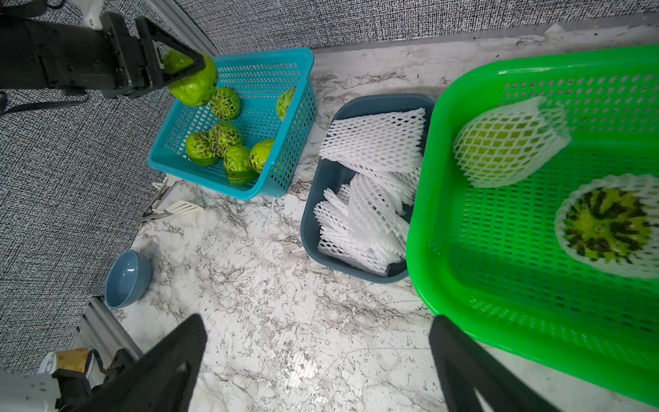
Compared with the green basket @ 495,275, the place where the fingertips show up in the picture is lower.
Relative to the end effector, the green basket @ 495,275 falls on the right.
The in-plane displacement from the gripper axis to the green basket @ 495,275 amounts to 0.21 metres to the right and 0.11 metres down.
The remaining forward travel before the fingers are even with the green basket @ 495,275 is 0.15 metres.
